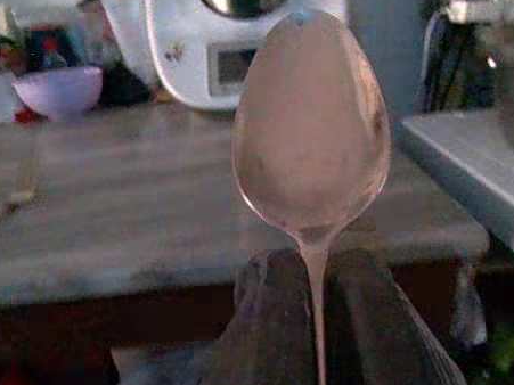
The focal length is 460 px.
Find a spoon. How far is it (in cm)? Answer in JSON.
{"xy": [310, 153], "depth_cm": 11.2}
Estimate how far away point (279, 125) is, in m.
0.115
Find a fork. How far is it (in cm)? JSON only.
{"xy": [22, 195], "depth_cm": 44.0}
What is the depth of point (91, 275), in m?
0.316
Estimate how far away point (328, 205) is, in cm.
11.2
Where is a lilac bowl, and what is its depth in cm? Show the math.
Pixel: (42, 87)
Edge pixels: (23, 100), (101, 88)
Size in pixels = sqrt((101 - 23)**2 + (100 - 88)**2) = 79 px
True size ~ 12.1 cm
Distance from the camera = focal length * true size / size in pixels = 460 * 12.1 / 79 = 70.5 cm
